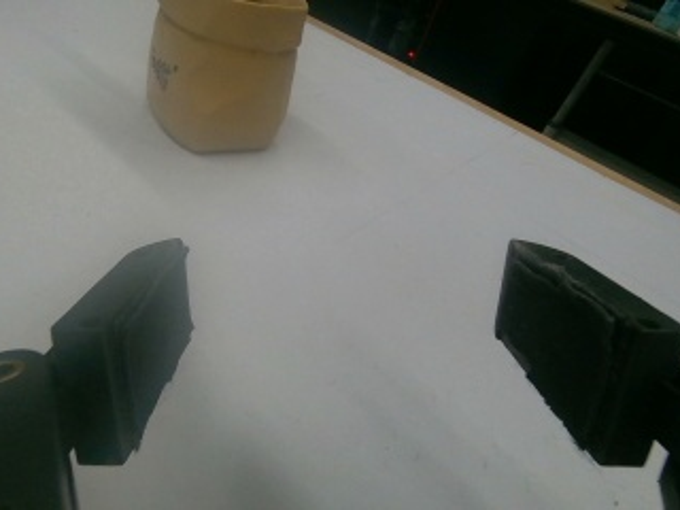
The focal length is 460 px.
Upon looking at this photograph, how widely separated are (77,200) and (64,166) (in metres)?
0.026

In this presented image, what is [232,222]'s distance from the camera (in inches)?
8.11

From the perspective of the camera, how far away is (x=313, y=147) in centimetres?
28.5

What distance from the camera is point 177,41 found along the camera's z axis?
20.8 centimetres

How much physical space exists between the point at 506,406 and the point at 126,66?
295mm

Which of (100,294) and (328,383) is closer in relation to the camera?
(100,294)

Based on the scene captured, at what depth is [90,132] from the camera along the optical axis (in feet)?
0.735

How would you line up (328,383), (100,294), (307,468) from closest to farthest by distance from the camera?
(100,294) → (307,468) → (328,383)

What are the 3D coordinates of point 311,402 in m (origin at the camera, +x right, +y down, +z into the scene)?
(-0.009, 0.048, 0.149)

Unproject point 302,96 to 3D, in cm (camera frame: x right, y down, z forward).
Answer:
(-2.8, -11.8, 34.2)

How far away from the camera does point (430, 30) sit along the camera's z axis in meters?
1.927

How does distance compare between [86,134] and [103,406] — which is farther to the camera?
[86,134]

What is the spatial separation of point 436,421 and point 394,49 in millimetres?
2030

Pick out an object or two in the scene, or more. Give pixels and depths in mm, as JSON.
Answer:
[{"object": "tan cup", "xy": [224, 73], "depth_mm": 211}]

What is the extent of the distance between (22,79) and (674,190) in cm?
174.2

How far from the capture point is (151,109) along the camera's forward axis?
246 mm

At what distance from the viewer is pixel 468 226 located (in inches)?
10.57

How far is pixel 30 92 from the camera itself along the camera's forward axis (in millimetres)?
236
